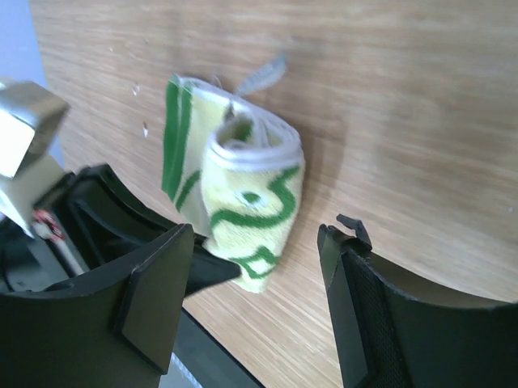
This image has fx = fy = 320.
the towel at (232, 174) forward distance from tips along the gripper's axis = 39 mm
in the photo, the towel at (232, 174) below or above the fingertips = above
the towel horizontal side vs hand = left
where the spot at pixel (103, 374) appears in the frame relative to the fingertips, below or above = below
